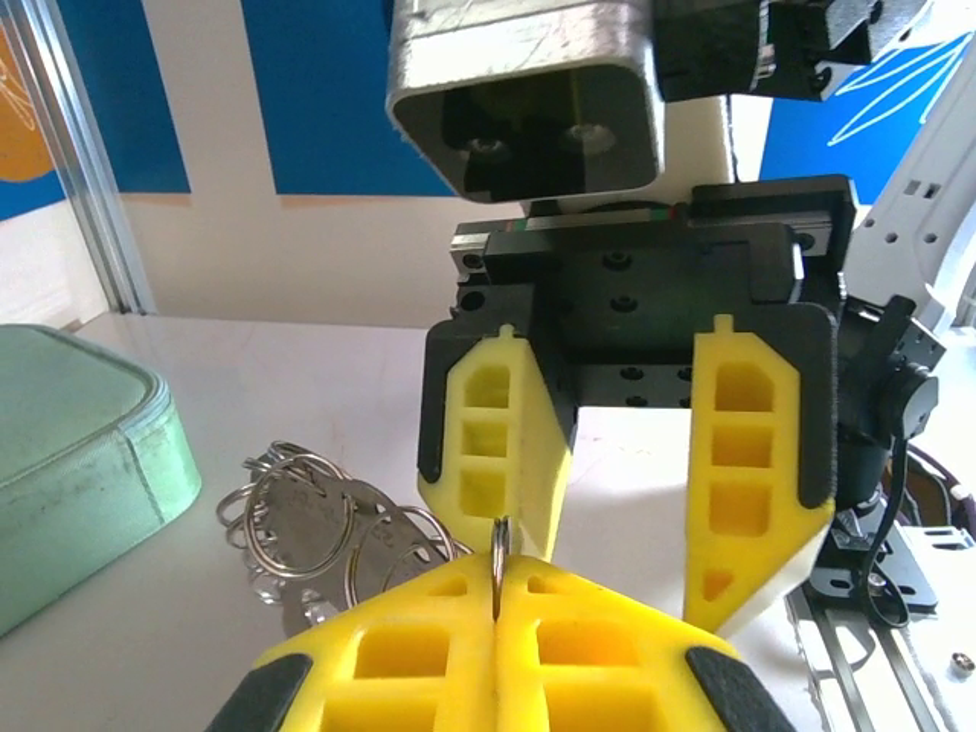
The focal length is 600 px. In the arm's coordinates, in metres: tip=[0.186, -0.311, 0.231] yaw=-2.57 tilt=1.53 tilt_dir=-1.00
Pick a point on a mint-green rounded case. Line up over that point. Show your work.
Mint-green rounded case: pixel (96, 461)
Where the gripper would land: below the picture
Gap right in the picture ≈ -0.244 m
Gap up in the picture ≈ 0.220 m
Picture right, in the arm's axes = (cos(yaw), sin(yaw)) = (cos(-2.57), sin(-2.57)) = (-0.841, -0.541)
Picture up, in the arm's axes = (-sin(yaw), cos(yaw)) = (0.541, -0.841)
Move = gap right × picture right + gap up × picture up = -0.244 × (-0.841, -0.541) + 0.220 × (0.541, -0.841) = (0.324, -0.053) m
Goal = tip + move = (0.186, -0.311) + (0.324, -0.053) = (0.510, -0.364) m
Distance to move = √(0.324² + (-0.053)²) = 0.328 m
Lined up before the move (within 0.02 m)? 0.328 ≥ 0.02, so no
